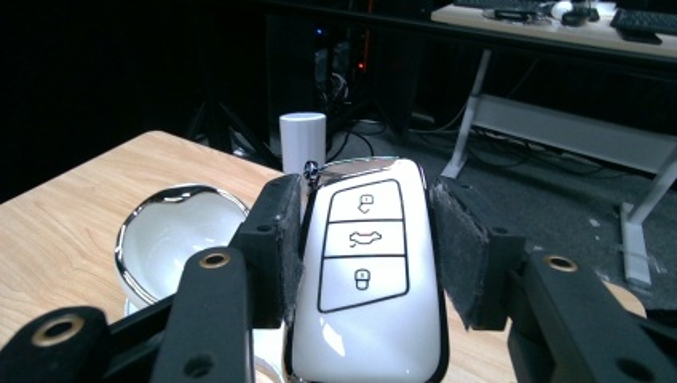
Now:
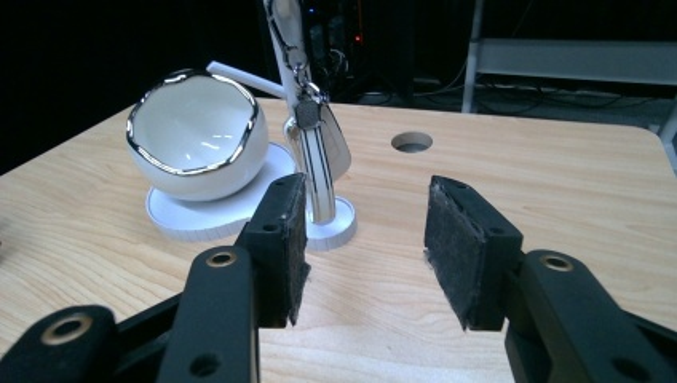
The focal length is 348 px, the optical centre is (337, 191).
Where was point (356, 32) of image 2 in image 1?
[361, 60]
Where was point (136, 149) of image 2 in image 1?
[122, 273]
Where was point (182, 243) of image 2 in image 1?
hidden
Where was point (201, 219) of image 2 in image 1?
hidden
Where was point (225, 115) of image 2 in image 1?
[222, 224]
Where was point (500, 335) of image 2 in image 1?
out of view
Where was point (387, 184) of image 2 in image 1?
hidden
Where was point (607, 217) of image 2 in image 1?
out of view
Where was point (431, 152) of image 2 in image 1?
hidden
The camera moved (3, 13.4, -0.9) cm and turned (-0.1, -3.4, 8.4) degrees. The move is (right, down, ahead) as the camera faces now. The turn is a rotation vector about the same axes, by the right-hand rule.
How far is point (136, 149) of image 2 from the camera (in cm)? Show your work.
In image 1: (122, 273)
Lens distortion: small
With the camera's turn undone = (122, 273) rotated by (0.1, 3.4, -8.4) degrees = (163, 298)
Shift in y = 298 − 149 = 149 px
Pixels from centre = 298 − 191 = 107 px
Depth = (focal length × move down − pixels from centre × move ahead) ÷ shift = (348 × 13.4 − 107 × (-0.9)) ÷ 149 = (4663.2 − (-96.3)) ÷ 149 = 4759.5 ÷ 149 = 31.9 cm
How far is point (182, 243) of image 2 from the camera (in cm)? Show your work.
In image 1: hidden, so can't triangulate
Estimated depth ≈ 33.6 cm
